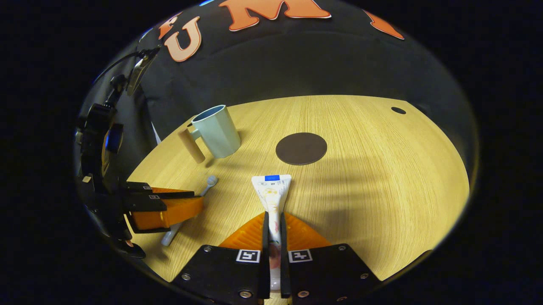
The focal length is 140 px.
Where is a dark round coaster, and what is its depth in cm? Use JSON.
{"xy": [300, 149], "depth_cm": 22.4}
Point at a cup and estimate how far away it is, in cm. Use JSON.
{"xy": [212, 122], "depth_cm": 20.5}
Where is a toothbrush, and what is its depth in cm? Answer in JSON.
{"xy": [212, 179], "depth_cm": 20.7}
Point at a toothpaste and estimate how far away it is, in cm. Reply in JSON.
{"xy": [270, 185], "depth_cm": 15.7}
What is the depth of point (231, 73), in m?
0.419
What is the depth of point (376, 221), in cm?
10.2
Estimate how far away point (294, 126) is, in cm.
28.9
